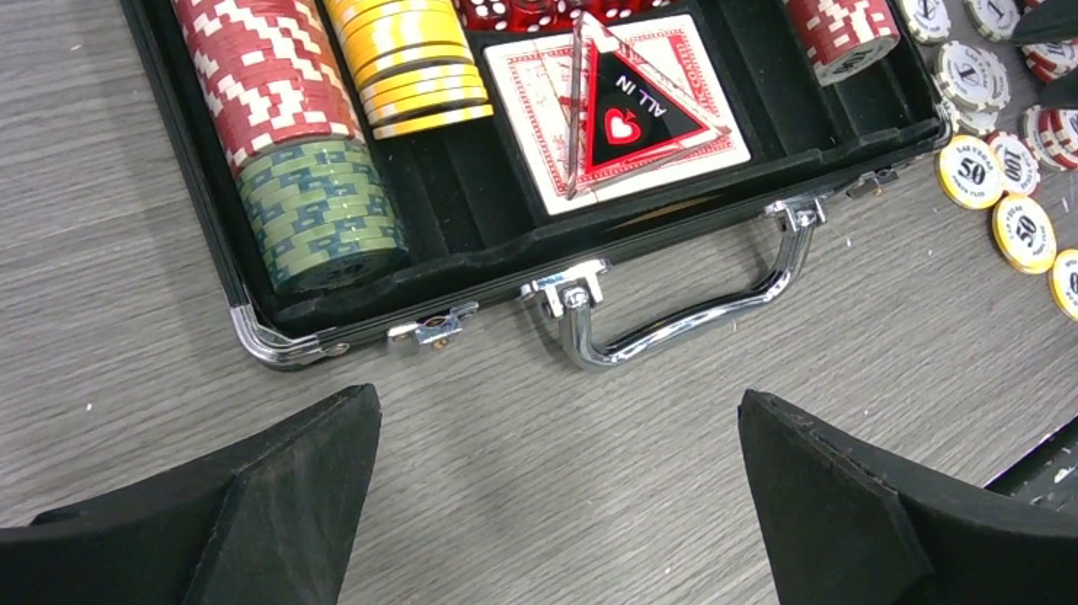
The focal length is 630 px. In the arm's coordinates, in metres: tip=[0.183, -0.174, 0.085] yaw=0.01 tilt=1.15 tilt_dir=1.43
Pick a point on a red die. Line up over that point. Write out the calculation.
Red die: pixel (480, 12)
Spot straight below the gripper: (490, 432)
Error right in the picture ≈ -0.015 m
Error up in the picture ≈ 0.144 m
Picture right, in the arm's axes = (cos(yaw), sin(yaw)) = (cos(0.01), sin(0.01)) = (1.000, 0.010)
Picture up, in the arm's axes = (-sin(yaw), cos(yaw)) = (-0.010, 1.000)
Move = error right × picture right + error up × picture up = -0.015 × (1.000, 0.010) + 0.144 × (-0.010, 1.000) = (-0.016, 0.144) m
New position = tip + move = (0.183, -0.174) + (-0.016, 0.144) = (0.167, -0.030) m
Distance to move = √((-0.016)² + 0.144²) = 0.145 m
Lined up already (within 0.02 m)? 0.145 ≥ 0.02, so no
